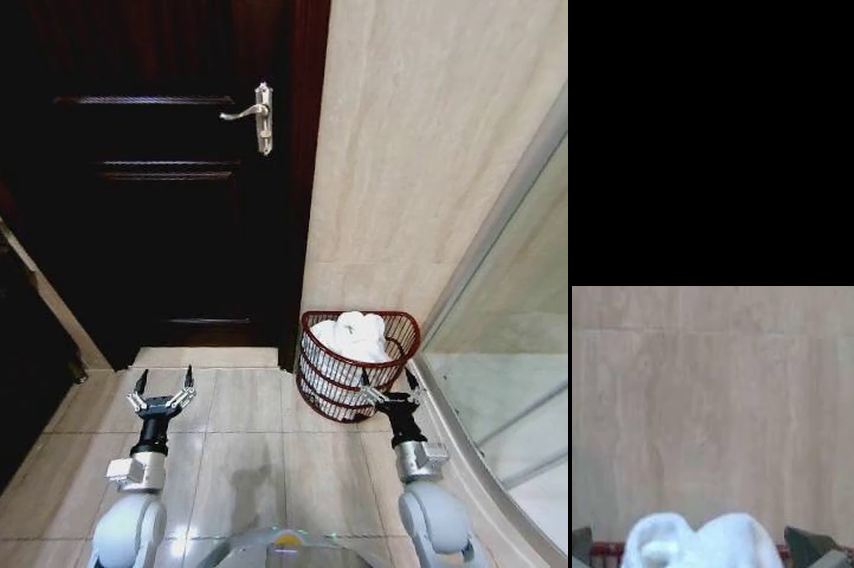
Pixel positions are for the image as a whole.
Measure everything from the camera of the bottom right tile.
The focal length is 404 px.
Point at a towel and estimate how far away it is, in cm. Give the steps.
Position in the image: (697, 547)
Edge pixels: (626, 546), (776, 548)
Apparent size = √((776 - 626)² + (548 - 546)²) = 150 px
Actual size ≈ 16.2 cm
Distance from the camera = focal length × actual size / apparent size = 404 × 16.2 / 150 = 43.6 cm
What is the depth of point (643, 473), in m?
0.520
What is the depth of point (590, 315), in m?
0.512
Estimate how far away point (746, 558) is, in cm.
40.4
